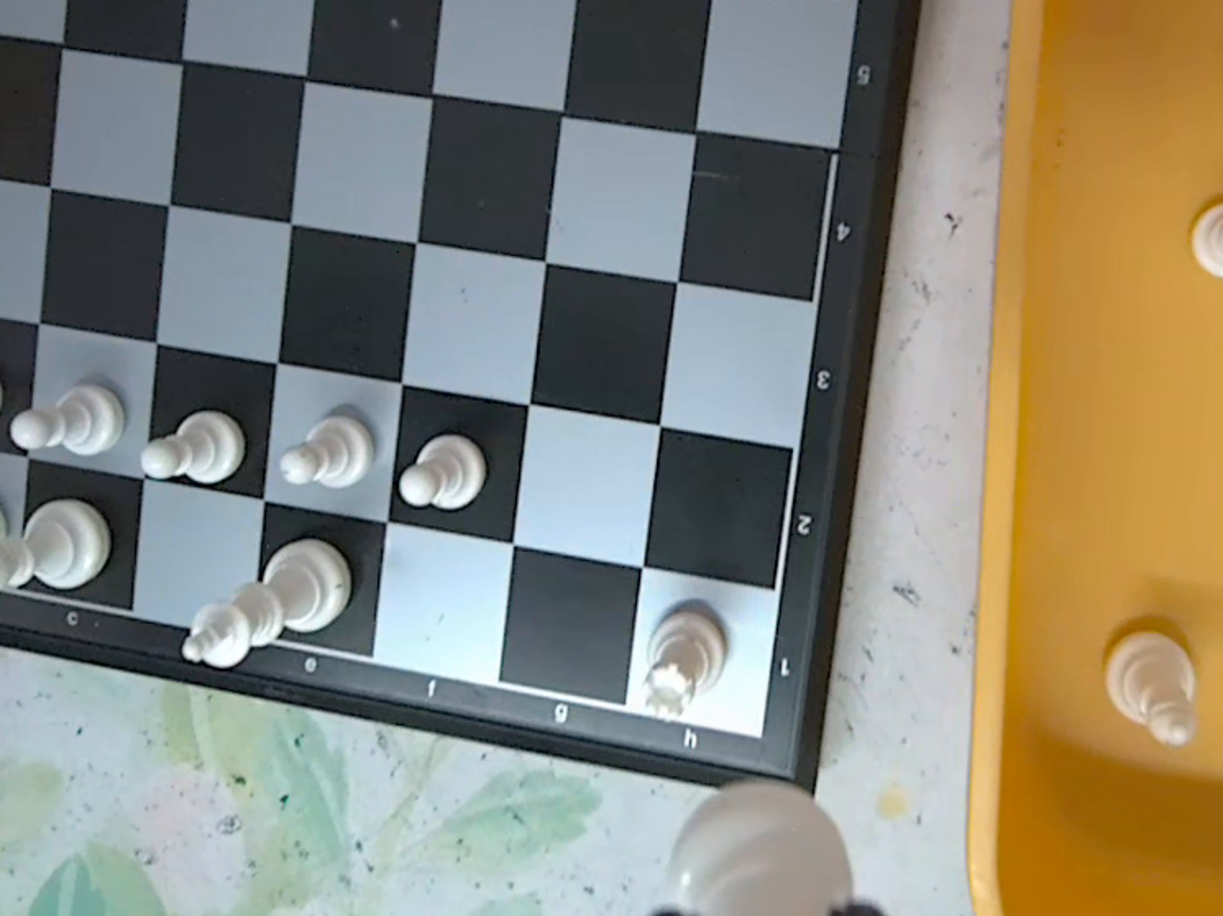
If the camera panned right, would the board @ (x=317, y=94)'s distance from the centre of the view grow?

yes

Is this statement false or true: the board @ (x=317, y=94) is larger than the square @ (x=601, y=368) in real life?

true

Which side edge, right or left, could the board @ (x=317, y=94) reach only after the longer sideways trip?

right

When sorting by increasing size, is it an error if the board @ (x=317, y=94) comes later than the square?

no

